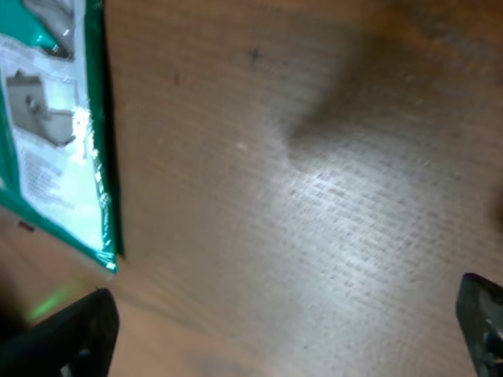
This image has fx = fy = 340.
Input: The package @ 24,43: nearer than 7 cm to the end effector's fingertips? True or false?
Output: False.
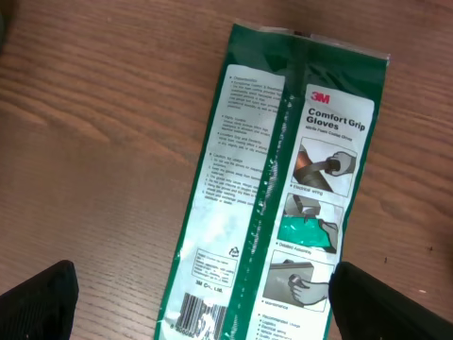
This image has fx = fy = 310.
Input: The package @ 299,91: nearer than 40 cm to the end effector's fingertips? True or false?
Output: True.
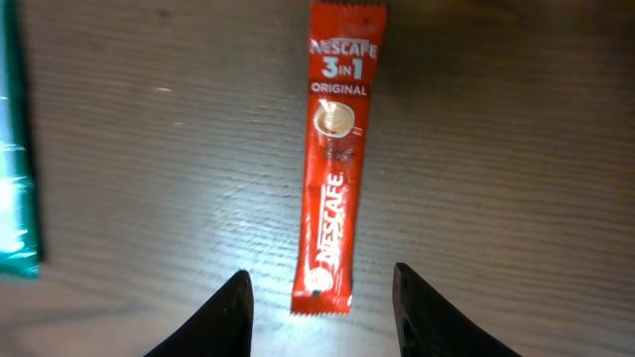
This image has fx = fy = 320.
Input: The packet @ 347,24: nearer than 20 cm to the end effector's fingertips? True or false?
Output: True.
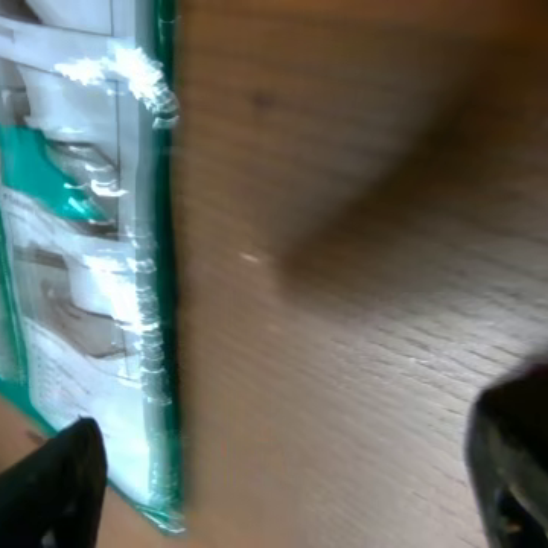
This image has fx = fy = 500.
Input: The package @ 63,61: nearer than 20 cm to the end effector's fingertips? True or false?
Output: True.
